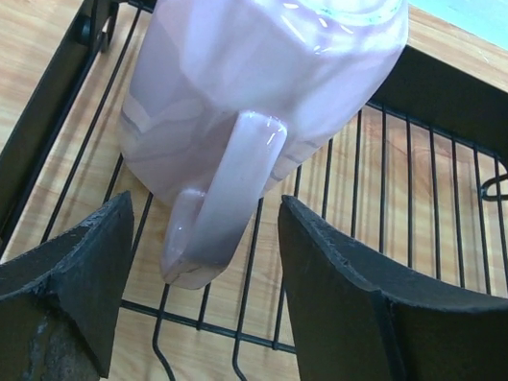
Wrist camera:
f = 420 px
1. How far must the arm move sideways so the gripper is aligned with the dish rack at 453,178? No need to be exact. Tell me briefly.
Close to 17 cm right.
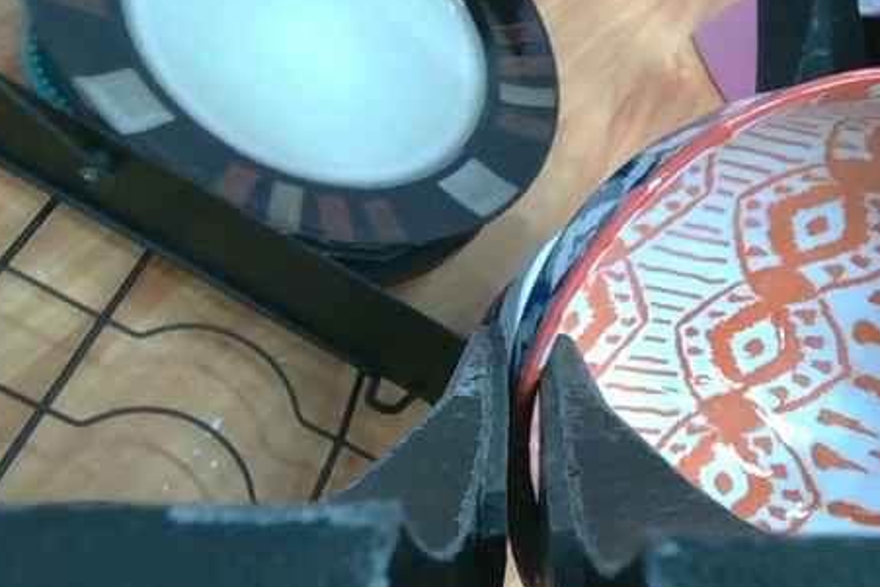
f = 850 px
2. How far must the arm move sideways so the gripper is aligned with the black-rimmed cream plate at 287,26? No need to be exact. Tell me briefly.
Close to 11 cm left.
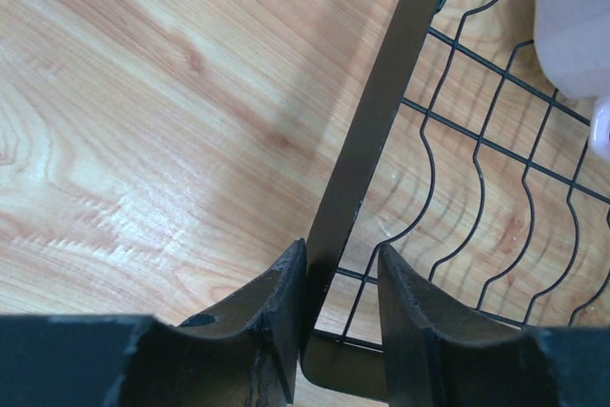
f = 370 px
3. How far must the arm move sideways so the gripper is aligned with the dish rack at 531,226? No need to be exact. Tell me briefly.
Close to 12 cm right.
